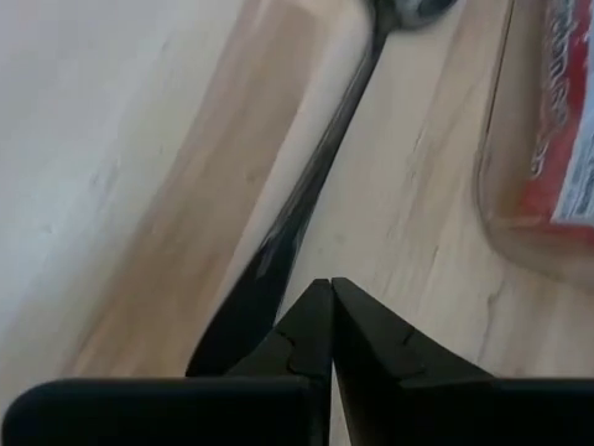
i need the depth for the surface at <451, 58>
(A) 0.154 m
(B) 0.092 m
A
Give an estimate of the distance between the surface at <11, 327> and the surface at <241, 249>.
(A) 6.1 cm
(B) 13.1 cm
A
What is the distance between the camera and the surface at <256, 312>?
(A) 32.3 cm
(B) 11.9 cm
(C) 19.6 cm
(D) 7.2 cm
B
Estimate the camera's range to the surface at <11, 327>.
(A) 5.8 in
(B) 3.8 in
B
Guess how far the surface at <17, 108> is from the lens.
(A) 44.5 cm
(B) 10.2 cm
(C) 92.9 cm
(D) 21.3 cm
B
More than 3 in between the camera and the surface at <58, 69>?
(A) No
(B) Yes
B
